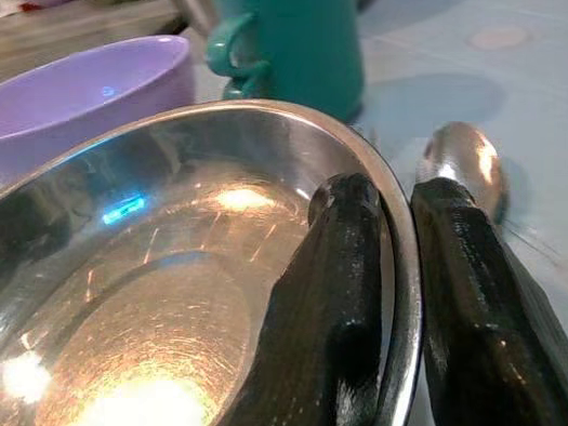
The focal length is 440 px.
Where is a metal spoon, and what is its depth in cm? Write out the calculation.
Location: (462, 156)
Edge pixels: (427, 144), (508, 186)
Apparent size = sqrt((508 - 427)^2 + (186 - 144)^2) = 91 px
Actual size: about 4.1 cm
Distance from the camera = focal length * actual size / apparent size = 440 * 4.1 / 91 = 19.8 cm
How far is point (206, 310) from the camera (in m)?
0.134
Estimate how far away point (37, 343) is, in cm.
14.0
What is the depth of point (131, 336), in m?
0.134
